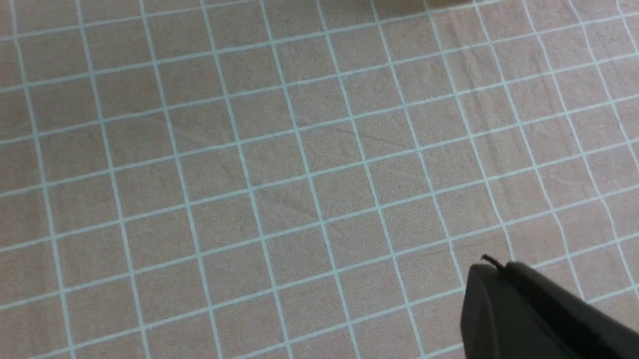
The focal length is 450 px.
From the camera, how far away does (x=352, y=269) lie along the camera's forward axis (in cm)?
34.8

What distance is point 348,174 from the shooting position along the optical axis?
36.5cm

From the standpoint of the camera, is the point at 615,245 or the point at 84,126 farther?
the point at 615,245

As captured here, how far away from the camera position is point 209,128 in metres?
0.355

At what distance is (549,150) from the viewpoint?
40.2 centimetres

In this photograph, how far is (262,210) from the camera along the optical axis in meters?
0.347

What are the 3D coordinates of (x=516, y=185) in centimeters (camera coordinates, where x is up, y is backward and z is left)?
(0.0, -38.8, -16.6)

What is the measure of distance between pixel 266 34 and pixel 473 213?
22.9cm

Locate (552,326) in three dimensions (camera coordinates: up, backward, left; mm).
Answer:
(-28, -90, -45)

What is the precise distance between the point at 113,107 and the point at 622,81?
45.8cm

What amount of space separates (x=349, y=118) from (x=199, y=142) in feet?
0.403

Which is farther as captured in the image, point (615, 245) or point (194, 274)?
point (615, 245)

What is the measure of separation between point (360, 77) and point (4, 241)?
0.294 m

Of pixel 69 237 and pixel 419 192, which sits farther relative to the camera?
pixel 419 192

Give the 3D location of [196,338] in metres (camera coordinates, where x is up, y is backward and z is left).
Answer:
(-0.108, -0.319, 0.089)

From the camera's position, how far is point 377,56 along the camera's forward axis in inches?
15.50

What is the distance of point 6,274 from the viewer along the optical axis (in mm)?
309

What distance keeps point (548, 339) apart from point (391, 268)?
270 mm

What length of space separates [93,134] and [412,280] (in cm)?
26.8

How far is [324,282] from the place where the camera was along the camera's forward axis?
1.121ft

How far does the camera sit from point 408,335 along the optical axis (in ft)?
1.125
